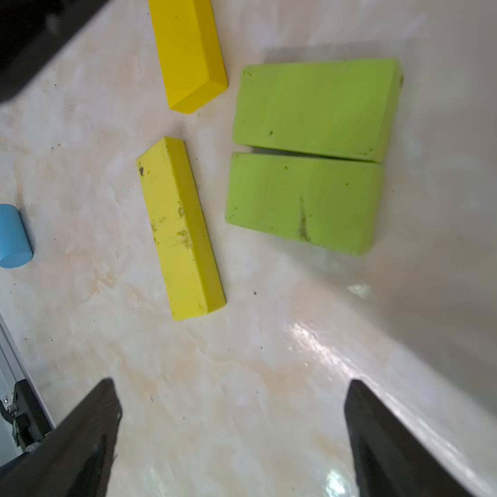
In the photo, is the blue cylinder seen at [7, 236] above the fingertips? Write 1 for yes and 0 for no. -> 1
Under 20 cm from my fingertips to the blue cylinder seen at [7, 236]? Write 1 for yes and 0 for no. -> 0
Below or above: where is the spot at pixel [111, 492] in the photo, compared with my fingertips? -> below
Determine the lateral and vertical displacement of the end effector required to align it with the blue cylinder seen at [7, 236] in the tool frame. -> 22.9 cm to the left, 5.2 cm down
